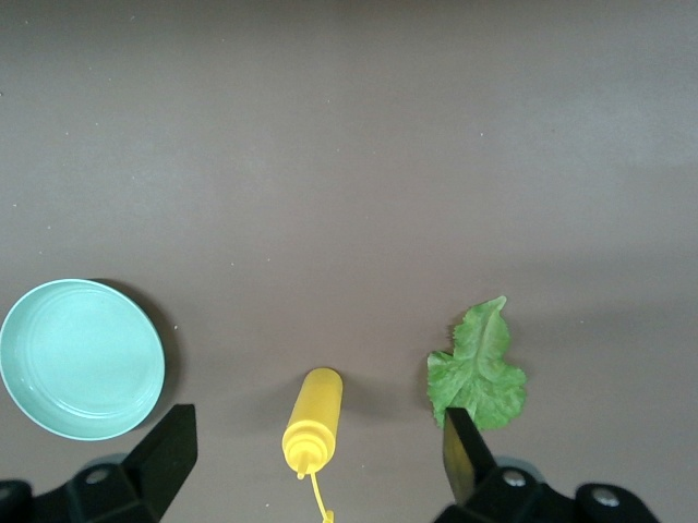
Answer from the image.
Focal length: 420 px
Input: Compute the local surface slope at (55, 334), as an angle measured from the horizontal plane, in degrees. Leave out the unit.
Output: 2
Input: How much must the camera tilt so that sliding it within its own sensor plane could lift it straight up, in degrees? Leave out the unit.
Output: 82
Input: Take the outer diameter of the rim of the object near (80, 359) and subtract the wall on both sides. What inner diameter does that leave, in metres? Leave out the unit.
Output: 0.189
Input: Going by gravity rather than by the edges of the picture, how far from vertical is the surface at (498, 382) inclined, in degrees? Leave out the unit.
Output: 65
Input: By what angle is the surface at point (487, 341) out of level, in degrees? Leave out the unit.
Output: 21
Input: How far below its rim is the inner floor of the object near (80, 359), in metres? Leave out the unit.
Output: 0.019
